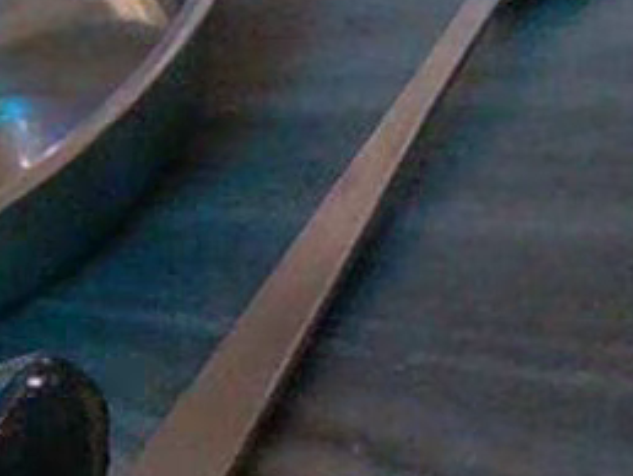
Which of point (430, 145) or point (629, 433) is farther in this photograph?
point (430, 145)

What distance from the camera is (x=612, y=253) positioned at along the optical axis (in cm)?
14.3

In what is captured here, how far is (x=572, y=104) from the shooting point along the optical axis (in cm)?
17.0

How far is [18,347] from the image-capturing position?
0.577ft

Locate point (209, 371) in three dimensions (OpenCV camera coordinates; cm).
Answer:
(-1.6, 2.0, 14.8)

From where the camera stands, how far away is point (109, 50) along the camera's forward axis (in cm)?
23.1

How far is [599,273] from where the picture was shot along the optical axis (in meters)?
0.14

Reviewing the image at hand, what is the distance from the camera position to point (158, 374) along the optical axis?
15.7 centimetres

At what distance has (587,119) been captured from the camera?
0.545 feet

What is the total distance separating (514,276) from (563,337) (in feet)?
0.05

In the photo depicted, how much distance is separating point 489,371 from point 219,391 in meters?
0.04

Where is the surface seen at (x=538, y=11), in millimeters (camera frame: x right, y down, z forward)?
(42, -42, 192)

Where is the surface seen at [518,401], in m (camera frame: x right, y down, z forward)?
(0.027, 0.022, 0.130)

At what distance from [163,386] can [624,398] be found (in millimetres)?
70

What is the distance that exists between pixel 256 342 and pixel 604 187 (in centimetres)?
5.8

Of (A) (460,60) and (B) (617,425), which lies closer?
(B) (617,425)

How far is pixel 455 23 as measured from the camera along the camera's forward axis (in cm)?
18.8

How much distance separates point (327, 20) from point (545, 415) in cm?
11.7

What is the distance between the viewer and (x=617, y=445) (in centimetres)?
12.0

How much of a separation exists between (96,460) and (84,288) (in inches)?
3.48

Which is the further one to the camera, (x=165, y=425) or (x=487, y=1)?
(x=487, y=1)
